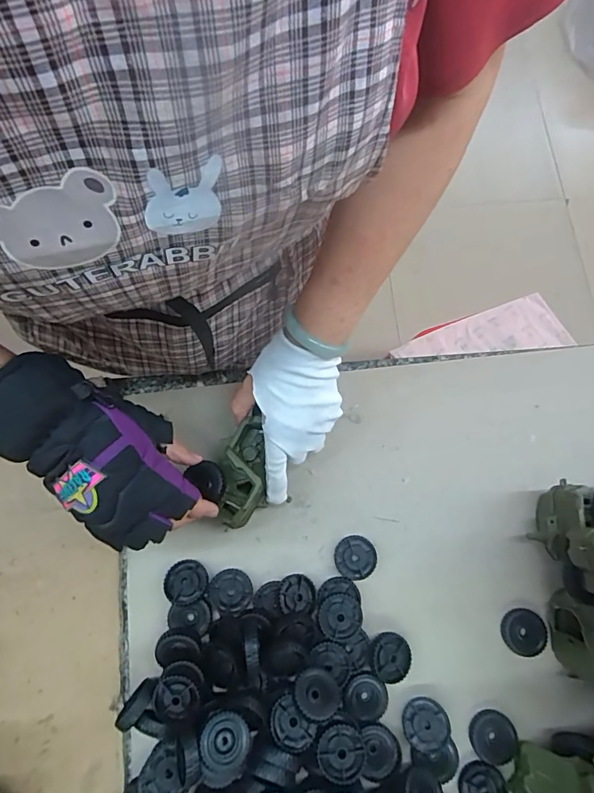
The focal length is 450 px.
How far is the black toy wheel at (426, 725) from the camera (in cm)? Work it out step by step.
Edge pixels: (426, 697), (426, 754)
Real size ≈ 5.6 cm
Size in the image = 754 - 697 = 57 px
Depth = focal length * real size / size in the image = 450 * 5.6 / 57 = 44.2 cm
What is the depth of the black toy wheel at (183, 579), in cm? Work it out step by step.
Edge pixels: (186, 559), (186, 605)
Real size ≈ 4.7 cm
Size in the image = 605 - 559 = 46 px
Depth = focal length * real size / size in the image = 450 * 4.7 / 46 = 46.0 cm
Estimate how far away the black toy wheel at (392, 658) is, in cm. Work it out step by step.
Edge pixels: (390, 631), (390, 684)
Real size ≈ 5.3 cm
Size in the image = 684 - 631 = 53 px
Depth = focal length * real size / size in the image = 450 * 5.3 / 53 = 45.0 cm
